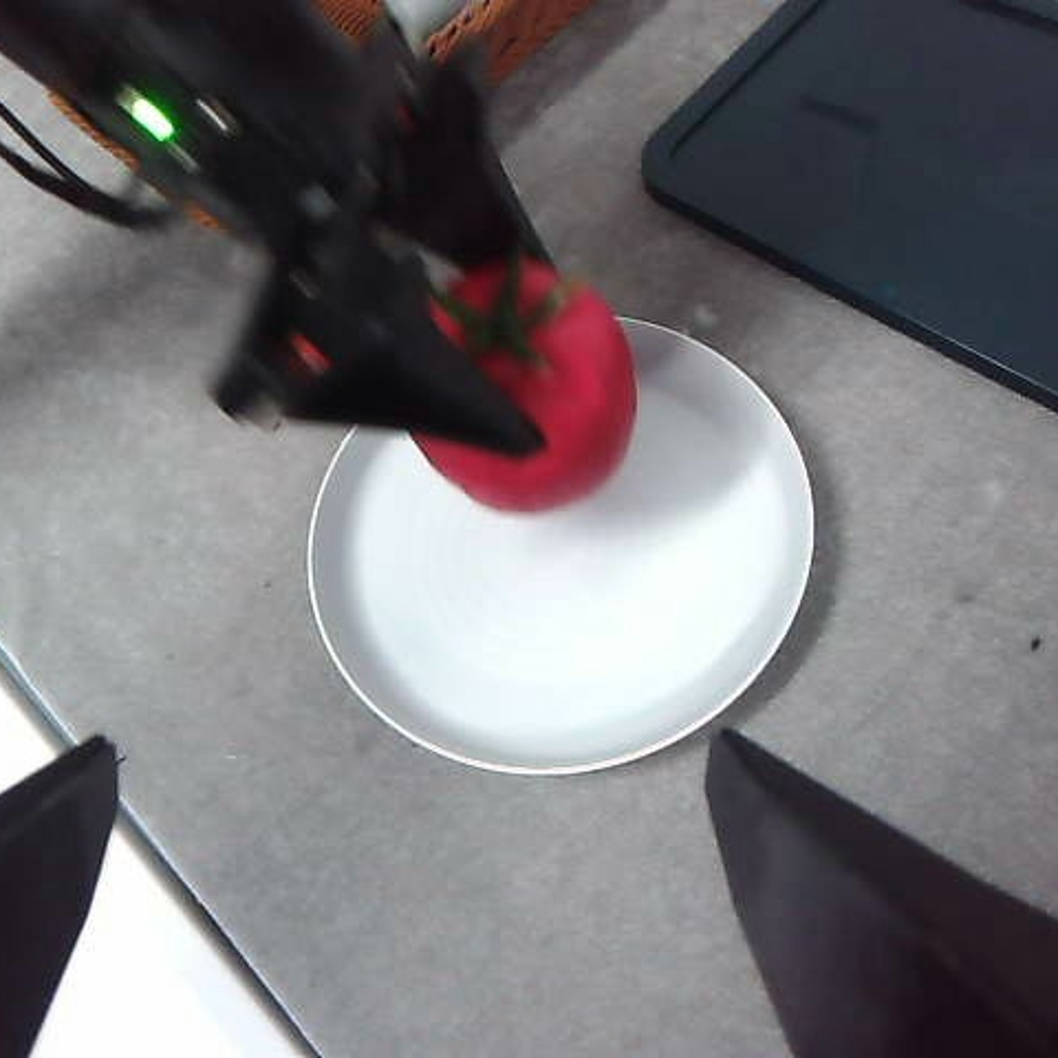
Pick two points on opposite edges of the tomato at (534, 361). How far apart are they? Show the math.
Actual size ≈ 8.1 cm
Edge pixels: (513, 512), (548, 264)
Size in the image = √((548 - 513)² + (512 - 264)²) = 250 px
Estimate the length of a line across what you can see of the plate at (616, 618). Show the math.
Actual size ≈ 18.2 cm
Edge pixels: (336, 663), (805, 466)
Size in the image = √((805 - 336)² + (663 - 466)²) = 509 px
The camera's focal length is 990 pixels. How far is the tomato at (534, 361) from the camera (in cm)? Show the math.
Depth = focal length · actual size / size in the image = 990 · 8.1 / 250 = 32.1 cm
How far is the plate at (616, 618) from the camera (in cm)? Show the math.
Depth = focal length · actual size / size in the image = 990 · 18.2 / 509 = 35.4 cm
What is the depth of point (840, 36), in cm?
43.9
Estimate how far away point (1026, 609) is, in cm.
32.4
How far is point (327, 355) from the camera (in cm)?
26.2
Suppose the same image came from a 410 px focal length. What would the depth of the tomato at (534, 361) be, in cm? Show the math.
Depth = focal length · actual size / size in the image = 410 · 8.1 / 250 = 13.3 cm
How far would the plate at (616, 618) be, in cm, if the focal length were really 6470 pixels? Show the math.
Depth = focal length · actual size / size in the image = 6470 · 18.2 / 509 = 231.3 cm
